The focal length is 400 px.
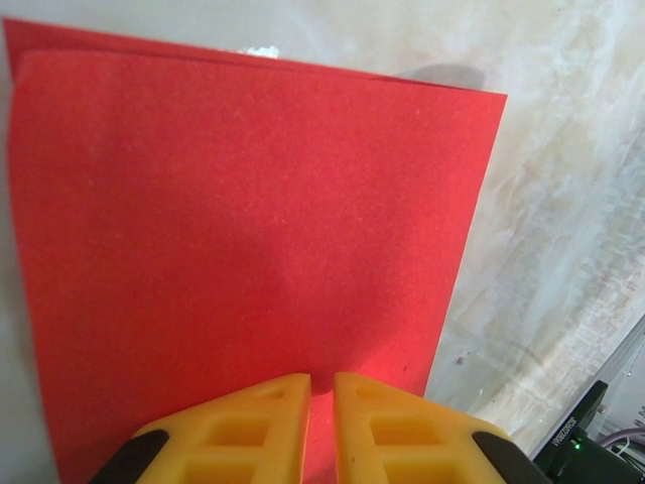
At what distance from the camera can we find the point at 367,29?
0.07 m

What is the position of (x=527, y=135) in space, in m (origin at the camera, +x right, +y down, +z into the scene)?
(0.062, -0.032, 0.116)

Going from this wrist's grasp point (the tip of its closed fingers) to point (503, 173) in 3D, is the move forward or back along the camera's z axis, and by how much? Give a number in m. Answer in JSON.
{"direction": "forward", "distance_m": 0.022}

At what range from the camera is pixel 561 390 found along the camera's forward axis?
0.32 meters

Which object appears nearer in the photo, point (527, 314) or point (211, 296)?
point (211, 296)

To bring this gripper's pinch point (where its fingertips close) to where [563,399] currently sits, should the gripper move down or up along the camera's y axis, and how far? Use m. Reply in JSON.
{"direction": "down", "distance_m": 0.099}

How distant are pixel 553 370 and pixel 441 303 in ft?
0.67

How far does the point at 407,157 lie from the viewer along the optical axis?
0.09 m

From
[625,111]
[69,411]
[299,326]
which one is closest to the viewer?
[69,411]

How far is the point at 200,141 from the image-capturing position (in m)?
0.06

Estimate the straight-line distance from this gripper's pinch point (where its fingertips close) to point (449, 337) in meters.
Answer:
0.06

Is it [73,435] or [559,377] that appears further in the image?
[559,377]

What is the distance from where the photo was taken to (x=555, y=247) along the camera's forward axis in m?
0.17

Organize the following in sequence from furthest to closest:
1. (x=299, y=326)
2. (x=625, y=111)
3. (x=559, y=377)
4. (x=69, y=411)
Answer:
(x=559, y=377) → (x=625, y=111) → (x=299, y=326) → (x=69, y=411)

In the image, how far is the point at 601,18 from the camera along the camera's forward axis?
4.61 inches

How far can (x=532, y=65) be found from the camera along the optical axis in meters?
0.10

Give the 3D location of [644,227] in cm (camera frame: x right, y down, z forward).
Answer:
(23.2, -1.3, 27.6)

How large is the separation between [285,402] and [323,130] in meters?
0.05

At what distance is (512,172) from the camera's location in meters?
0.12

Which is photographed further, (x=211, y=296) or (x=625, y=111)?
(x=625, y=111)

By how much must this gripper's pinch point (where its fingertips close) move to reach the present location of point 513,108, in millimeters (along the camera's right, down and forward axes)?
(52, -71, 11)

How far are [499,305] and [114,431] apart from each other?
0.453 ft

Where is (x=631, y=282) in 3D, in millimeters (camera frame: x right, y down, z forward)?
(266, 32, 331)

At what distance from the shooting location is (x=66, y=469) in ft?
0.20

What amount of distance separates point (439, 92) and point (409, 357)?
0.249 feet
